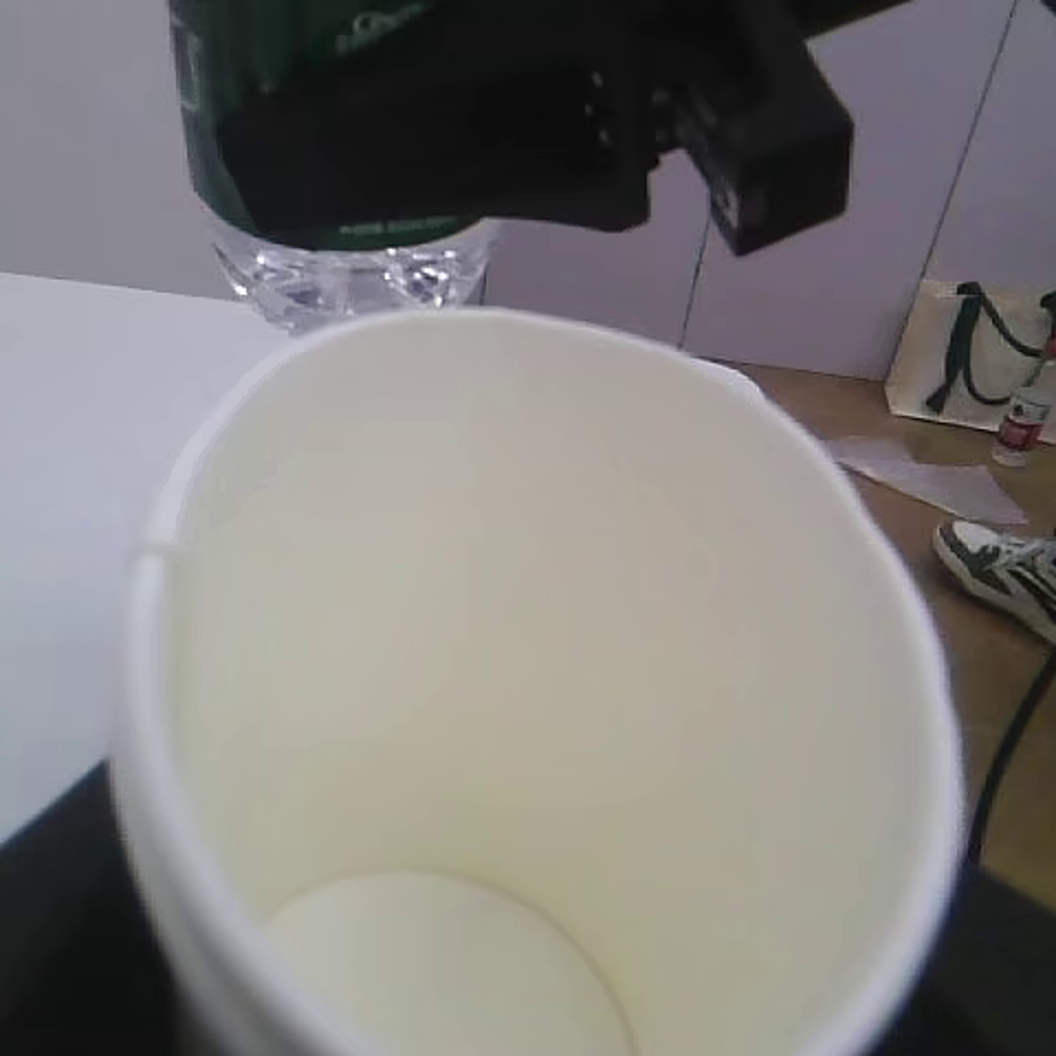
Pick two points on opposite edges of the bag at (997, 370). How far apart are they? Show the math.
Actual size ≈ 24.6 cm
Opposite edges: (986, 429), (1012, 295)
Apparent size = √((1012 - 986)² + (429 - 295)²) = 136 px
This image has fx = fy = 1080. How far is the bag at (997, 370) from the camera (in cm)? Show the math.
Distance = focal length × actual size / apparent size = 1080 × 24.6 / 136 = 195.4 cm
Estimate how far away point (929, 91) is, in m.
1.82
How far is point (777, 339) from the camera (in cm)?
209.8
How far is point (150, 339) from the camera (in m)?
0.48
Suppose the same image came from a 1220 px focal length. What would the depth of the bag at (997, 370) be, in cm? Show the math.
Distance = focal length × actual size / apparent size = 1220 × 24.6 / 136 = 220.7 cm
